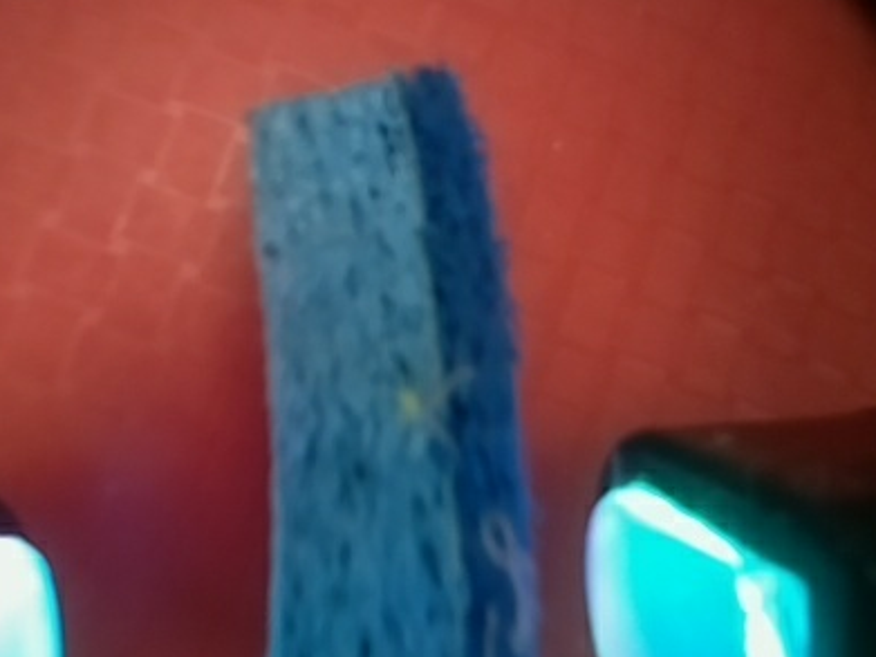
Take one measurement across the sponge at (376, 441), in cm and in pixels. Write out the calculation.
Real size ~ 1.9 cm
Endpoints: (274, 444), (518, 438)
Size in the image = sqrt((518 - 274)**2 + (444 - 438)**2) = 244 px
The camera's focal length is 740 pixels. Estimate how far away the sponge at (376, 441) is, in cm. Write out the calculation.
Distance = focal length * real size / size in the image = 740 * 1.9 / 244 = 5.8 cm
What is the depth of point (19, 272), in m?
0.078
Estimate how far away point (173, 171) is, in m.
0.081
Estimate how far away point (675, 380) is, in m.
0.086
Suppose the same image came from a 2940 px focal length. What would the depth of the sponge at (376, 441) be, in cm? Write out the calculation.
Distance = focal length * real size / size in the image = 2940 * 1.9 / 244 = 22.9 cm
